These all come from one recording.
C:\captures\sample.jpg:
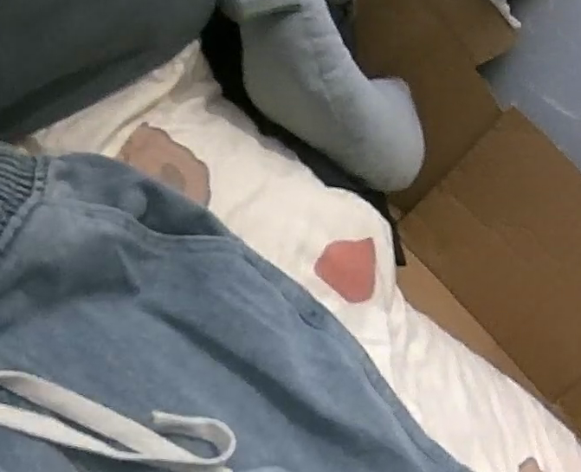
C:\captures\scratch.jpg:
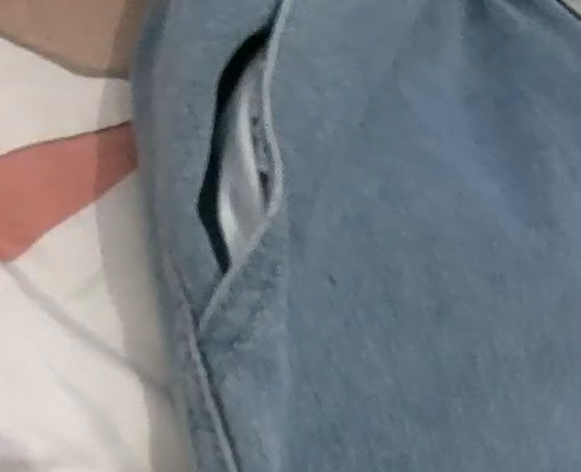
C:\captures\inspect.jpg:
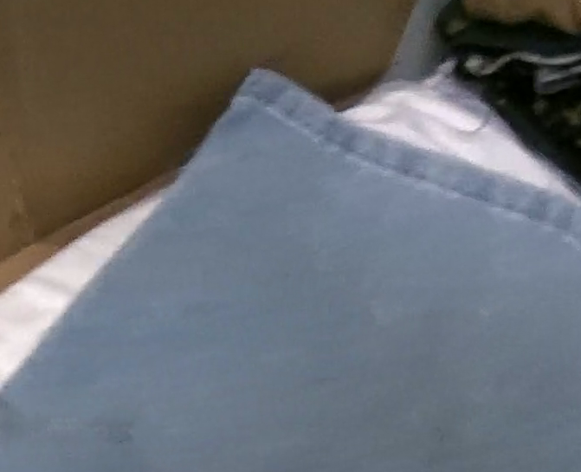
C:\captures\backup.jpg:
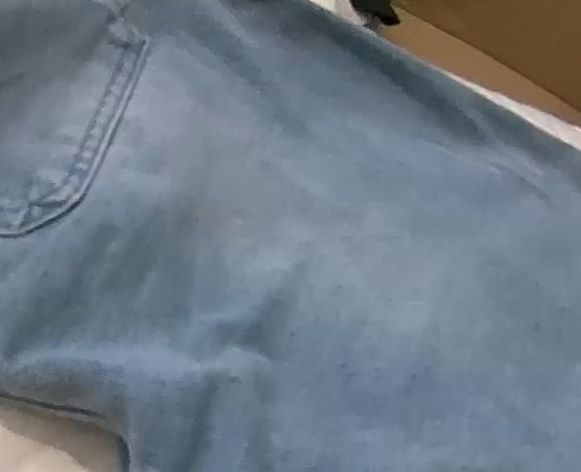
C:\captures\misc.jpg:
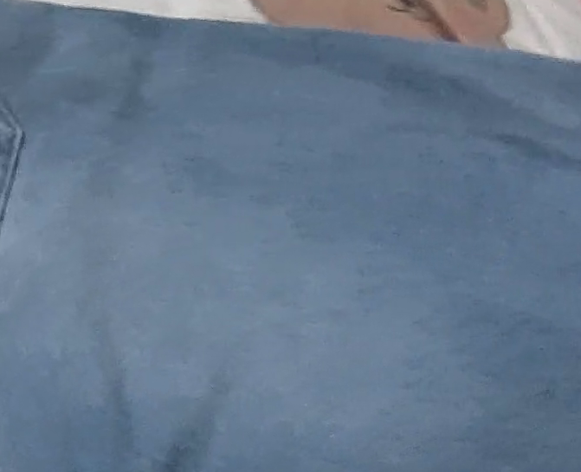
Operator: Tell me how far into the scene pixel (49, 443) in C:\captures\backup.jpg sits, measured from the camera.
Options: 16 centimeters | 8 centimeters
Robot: 16 centimeters
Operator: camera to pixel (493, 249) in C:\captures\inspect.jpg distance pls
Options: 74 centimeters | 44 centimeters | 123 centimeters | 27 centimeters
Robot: 27 centimeters
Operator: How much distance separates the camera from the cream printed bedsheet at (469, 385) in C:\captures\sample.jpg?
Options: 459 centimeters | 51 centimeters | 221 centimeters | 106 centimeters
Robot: 51 centimeters
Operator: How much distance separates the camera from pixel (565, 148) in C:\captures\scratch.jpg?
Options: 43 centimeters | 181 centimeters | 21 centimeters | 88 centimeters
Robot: 21 centimeters
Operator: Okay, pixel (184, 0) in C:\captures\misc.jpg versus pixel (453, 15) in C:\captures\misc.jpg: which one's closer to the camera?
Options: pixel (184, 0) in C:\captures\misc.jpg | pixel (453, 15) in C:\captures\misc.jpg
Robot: pixel (184, 0) in C:\captures\misc.jpg
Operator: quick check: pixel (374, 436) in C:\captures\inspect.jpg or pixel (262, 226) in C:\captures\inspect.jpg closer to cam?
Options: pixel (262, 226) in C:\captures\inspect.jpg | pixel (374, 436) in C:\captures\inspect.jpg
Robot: pixel (374, 436) in C:\captures\inspect.jpg
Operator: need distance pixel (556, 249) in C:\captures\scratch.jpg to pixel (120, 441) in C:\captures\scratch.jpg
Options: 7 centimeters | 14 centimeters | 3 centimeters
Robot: 14 centimeters
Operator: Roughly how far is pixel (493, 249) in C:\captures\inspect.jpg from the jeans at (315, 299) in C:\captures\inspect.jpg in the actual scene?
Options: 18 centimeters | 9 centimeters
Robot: 9 centimeters
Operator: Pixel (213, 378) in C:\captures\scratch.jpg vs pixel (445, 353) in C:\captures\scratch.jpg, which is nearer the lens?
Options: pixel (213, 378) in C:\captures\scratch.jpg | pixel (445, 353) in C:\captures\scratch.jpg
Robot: pixel (213, 378) in C:\captures\scratch.jpg
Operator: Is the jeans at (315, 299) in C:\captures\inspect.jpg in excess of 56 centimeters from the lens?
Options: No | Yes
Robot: No
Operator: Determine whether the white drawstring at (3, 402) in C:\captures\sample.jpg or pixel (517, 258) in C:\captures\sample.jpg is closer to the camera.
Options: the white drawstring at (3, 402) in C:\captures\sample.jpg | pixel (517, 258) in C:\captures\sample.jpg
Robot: the white drawstring at (3, 402) in C:\captures\sample.jpg
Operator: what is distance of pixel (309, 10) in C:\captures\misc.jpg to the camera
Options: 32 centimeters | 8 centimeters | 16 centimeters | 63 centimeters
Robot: 32 centimeters
